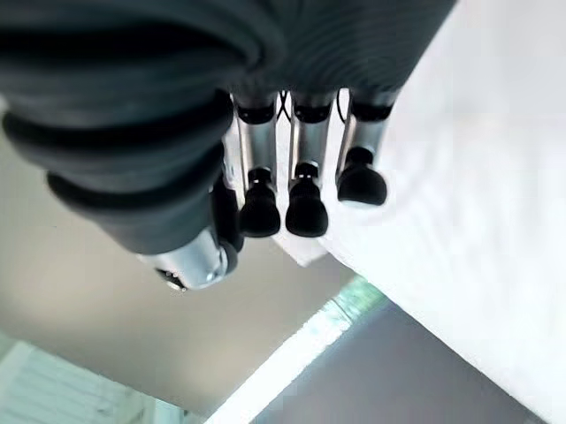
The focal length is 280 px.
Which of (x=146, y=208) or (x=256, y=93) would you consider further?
(x=256, y=93)

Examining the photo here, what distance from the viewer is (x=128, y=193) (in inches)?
2.54

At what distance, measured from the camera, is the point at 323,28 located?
0.203 feet

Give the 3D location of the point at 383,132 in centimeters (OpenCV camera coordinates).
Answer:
(4.8, -4.0, 11.8)

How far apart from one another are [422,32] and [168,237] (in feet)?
0.275

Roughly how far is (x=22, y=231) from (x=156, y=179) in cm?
137.6

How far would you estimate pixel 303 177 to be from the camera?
134 mm

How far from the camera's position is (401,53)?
0.246 feet

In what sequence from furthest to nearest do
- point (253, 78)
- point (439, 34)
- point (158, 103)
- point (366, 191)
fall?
point (439, 34) > point (366, 191) > point (253, 78) > point (158, 103)

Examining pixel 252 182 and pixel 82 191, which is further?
pixel 252 182

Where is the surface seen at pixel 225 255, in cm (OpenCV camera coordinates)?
(-1.8, 1.2, 11.1)

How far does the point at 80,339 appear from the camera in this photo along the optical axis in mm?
1456

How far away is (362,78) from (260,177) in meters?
0.064

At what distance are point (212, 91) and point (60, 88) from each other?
1.07 inches

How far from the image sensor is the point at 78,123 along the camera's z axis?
0.051m

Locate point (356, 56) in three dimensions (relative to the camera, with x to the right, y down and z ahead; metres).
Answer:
(0.023, -0.044, 0.073)

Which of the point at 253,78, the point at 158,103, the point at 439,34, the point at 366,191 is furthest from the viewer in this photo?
the point at 439,34

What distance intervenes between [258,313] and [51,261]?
1017 millimetres

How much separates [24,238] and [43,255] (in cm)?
9.9

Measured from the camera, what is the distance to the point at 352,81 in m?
0.084

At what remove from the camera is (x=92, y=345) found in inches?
58.93

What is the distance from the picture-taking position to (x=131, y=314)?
1430 millimetres

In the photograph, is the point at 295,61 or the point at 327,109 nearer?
the point at 295,61
